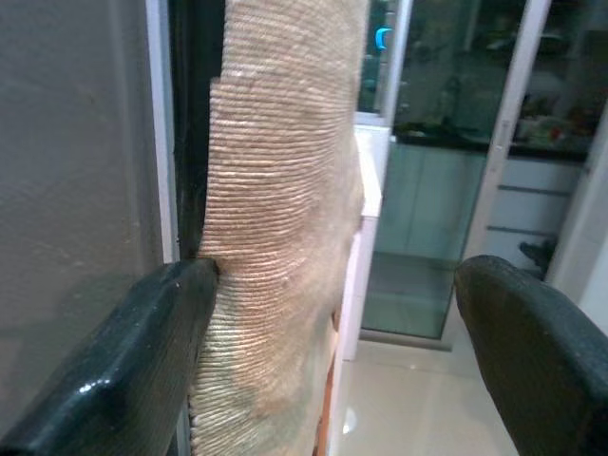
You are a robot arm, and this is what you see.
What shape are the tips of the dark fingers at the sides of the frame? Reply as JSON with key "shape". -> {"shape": "rounded"}
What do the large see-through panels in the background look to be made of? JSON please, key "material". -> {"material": "glass"}
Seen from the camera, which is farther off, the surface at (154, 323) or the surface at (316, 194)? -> the surface at (316, 194)
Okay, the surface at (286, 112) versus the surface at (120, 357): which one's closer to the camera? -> the surface at (120, 357)
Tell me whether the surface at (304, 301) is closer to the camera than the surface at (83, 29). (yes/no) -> no
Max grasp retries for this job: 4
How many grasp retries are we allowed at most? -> 4 retries
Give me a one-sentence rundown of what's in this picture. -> A beige ribbed cloth hangs close to the camera between two dark gripper fingers, with a shiny pale floor and glass sliding doors to a kitchen-like area behind.
